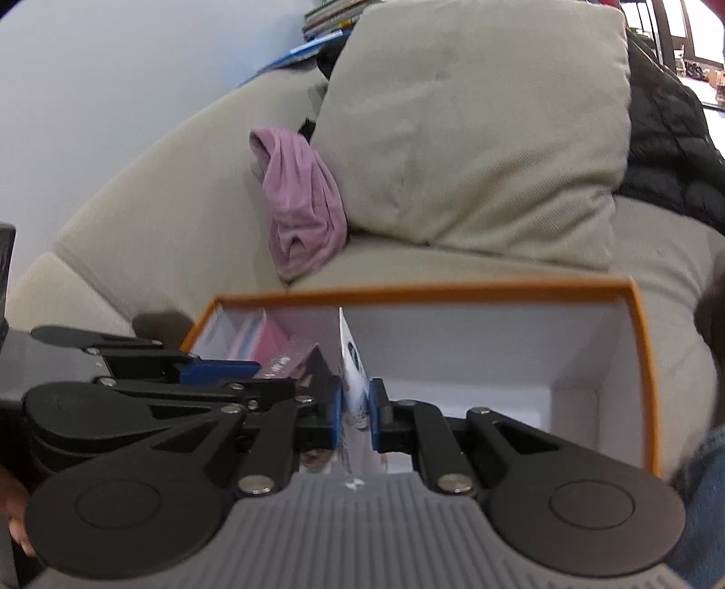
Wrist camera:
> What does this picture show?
A gripper holds a thin, light-coloured packet over an open, orange-rimmed box in front of a beige sofa.
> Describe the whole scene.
A black and grey gripper reaches over an open box with a white inside and an orange rim, holding a thin, whitish packet between its fingers. A few other items sit at the left end of the box. Behind it is a beige sofa with a large cushion, a crumpled pinkish-purple cloth and a black quilted jacket.
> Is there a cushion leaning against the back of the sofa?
Yes, a large beige one.
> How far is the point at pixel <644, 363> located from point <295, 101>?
about 65.6 centimetres
